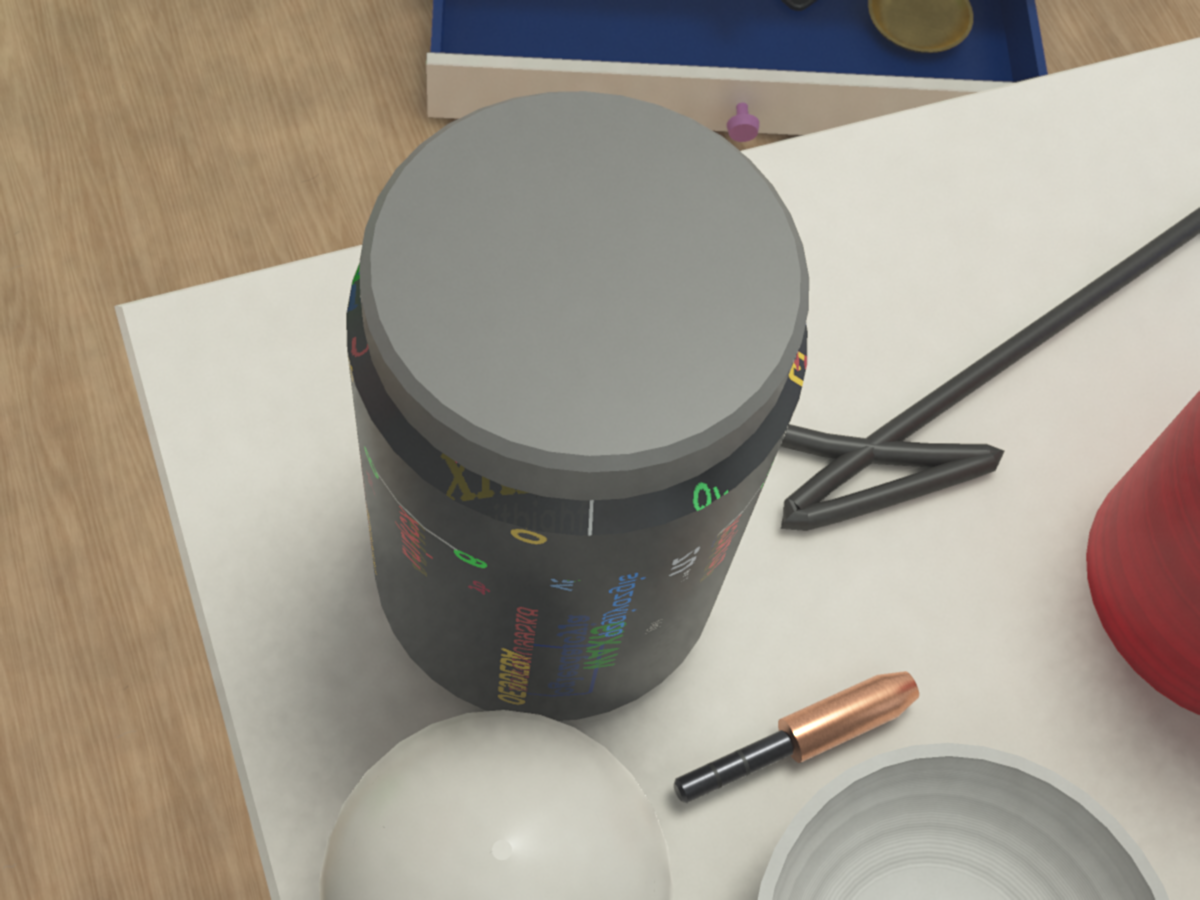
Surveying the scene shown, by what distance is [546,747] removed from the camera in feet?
0.993

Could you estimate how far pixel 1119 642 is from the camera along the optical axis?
15.28 inches

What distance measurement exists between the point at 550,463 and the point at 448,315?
0.032 meters

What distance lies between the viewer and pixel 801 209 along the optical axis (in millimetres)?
444

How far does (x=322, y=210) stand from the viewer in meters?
1.272

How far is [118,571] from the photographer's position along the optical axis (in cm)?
111.7

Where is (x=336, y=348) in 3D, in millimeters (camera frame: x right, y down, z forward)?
(-70, -27, 411)

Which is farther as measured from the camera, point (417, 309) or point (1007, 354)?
point (1007, 354)

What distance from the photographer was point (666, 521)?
0.268m

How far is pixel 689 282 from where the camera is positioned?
10.53 inches

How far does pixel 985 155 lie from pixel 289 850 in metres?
0.278

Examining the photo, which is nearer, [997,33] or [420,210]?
[420,210]

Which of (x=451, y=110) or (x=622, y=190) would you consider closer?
(x=622, y=190)

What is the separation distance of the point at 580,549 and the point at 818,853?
117 millimetres

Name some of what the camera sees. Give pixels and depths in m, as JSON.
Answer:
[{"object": "jar", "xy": [569, 392], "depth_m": 0.256}]

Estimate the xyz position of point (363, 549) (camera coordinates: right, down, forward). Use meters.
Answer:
(-0.059, 0.025, 0.386)

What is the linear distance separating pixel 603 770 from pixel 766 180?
119 millimetres

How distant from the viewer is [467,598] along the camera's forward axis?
30.5cm
